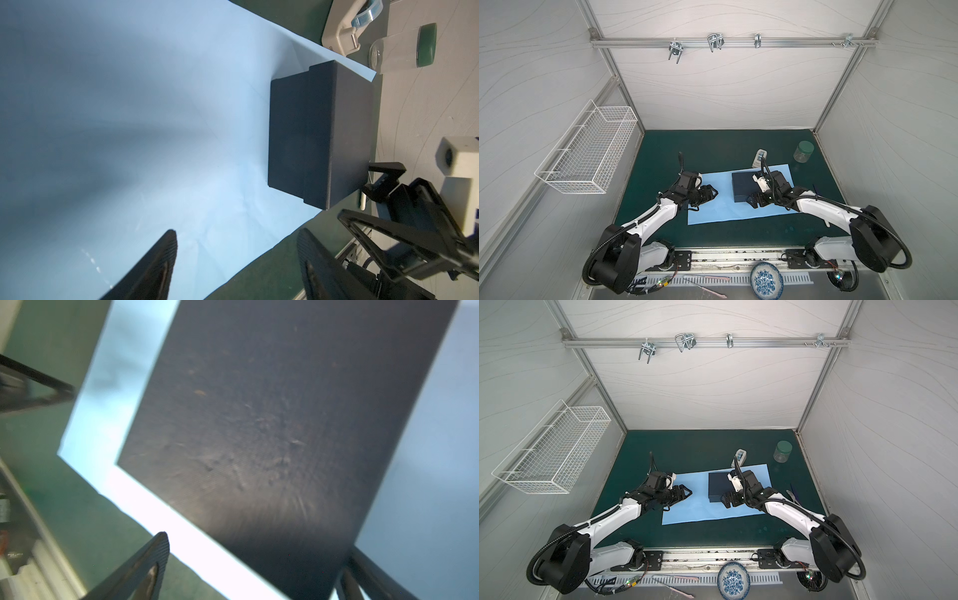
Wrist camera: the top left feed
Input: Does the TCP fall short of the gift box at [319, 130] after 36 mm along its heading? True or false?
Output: True.
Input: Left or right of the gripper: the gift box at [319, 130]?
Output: Right, that's it.
